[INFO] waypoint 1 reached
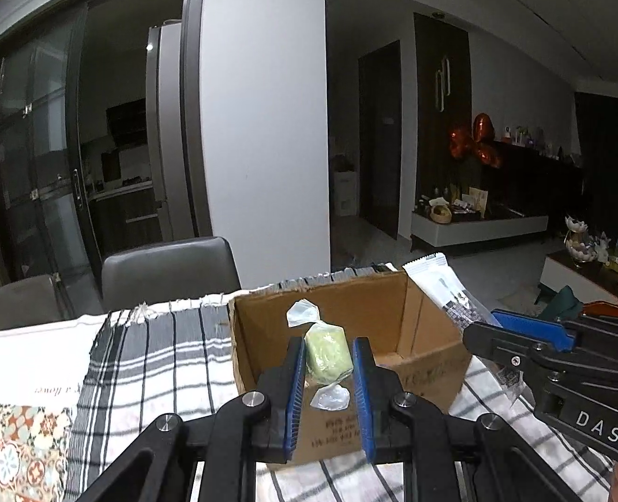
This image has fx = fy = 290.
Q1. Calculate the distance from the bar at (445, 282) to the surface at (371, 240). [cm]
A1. 280.2 cm

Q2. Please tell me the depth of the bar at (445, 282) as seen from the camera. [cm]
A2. 15.8 cm

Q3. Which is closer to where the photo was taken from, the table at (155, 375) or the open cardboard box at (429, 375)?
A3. the open cardboard box

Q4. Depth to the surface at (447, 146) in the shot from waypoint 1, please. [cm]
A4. 229.9 cm

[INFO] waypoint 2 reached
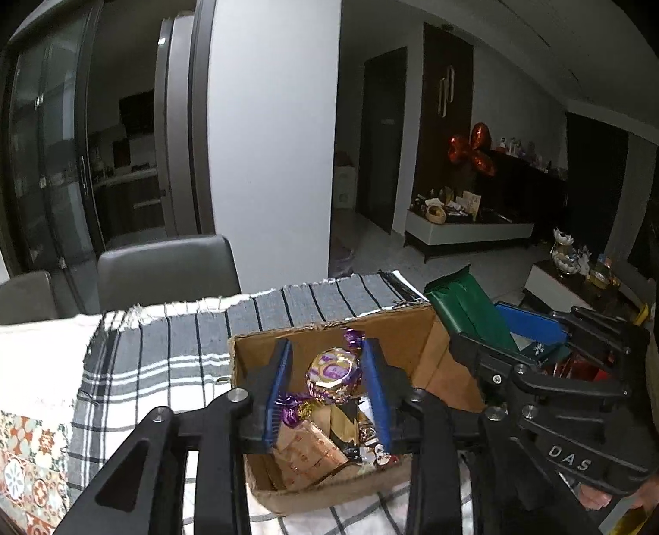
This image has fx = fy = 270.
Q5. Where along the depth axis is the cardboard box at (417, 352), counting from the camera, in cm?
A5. 32.2 cm

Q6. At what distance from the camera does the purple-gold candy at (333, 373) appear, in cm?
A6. 11.5 cm

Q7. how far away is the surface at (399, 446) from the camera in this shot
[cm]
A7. 6.0 cm

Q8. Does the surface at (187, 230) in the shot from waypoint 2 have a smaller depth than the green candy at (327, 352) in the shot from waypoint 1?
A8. no

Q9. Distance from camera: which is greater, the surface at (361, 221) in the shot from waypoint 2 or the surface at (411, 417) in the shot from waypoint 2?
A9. the surface at (361, 221) in the shot from waypoint 2

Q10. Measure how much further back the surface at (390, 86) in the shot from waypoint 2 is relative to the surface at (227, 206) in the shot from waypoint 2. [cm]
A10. 116.0 cm

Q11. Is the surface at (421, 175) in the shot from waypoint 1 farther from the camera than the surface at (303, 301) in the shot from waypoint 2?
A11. yes

